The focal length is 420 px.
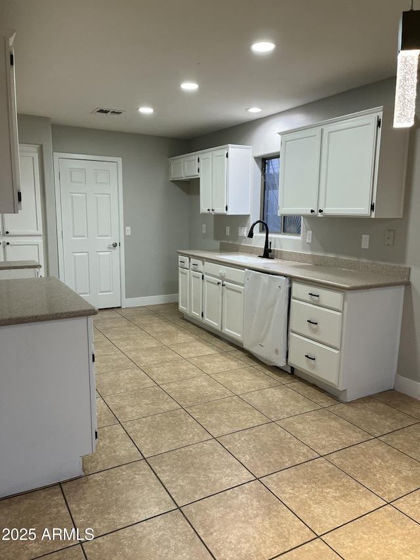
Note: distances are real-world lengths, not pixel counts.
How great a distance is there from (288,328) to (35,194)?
342cm

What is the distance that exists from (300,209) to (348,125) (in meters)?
0.80

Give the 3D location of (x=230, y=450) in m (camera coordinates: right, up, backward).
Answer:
(0.12, -0.99, -2.42)

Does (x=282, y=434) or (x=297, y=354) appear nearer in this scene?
(x=282, y=434)

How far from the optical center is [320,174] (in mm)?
3436

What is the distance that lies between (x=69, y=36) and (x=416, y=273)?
2823 mm

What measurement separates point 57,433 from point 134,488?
0.47 m

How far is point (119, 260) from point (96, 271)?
1.17 ft

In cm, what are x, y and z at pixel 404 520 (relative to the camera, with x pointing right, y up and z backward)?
(87, -108, -187)

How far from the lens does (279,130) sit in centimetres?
441

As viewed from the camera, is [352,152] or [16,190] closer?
[16,190]

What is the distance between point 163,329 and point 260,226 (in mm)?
1673

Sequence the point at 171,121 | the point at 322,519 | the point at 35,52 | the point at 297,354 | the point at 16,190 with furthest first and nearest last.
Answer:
the point at 171,121
the point at 297,354
the point at 35,52
the point at 16,190
the point at 322,519

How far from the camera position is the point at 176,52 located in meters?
2.75

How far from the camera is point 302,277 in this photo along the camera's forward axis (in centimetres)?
324

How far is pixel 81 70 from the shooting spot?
124 inches

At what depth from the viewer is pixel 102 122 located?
5020mm

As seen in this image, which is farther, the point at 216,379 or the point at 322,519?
the point at 216,379

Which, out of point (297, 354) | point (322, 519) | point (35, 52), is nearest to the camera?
point (322, 519)

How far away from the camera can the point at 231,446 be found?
245 cm

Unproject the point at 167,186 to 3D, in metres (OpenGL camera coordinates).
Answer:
(-0.63, 1.36, -6.09)

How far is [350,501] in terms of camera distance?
6.54 ft

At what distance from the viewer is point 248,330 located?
3.95 m
